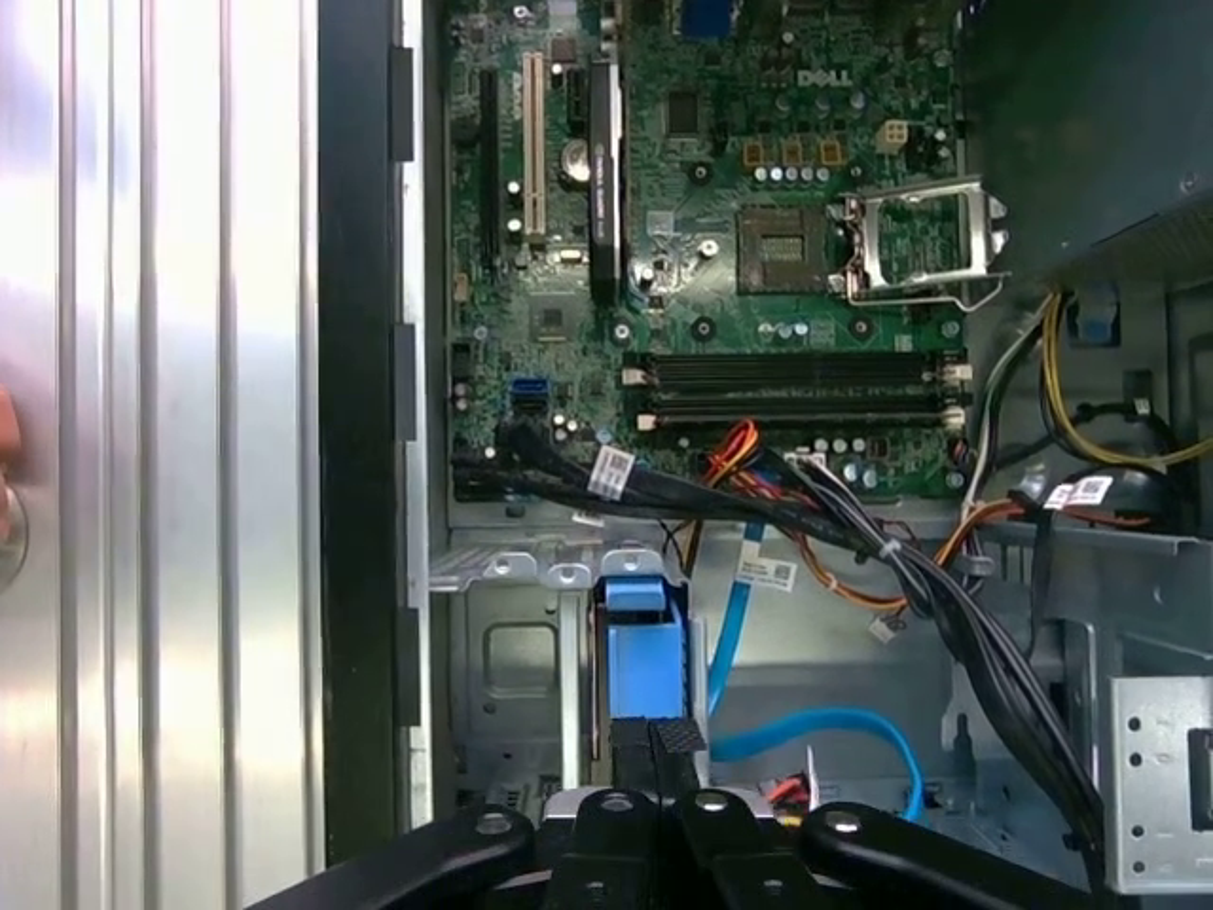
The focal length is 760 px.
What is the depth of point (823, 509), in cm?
30.2
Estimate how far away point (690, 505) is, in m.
0.285
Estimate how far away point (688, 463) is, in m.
0.352
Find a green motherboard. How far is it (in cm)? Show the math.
Location: (692, 321)
Endpoints: (705, 38), (705, 448)
Apparent size = 448 - 38 = 410 px
Physical size ~ 19.8 cm
Distance = focal length * physical size / apparent size = 760 * 19.8 / 410 = 36.7 cm
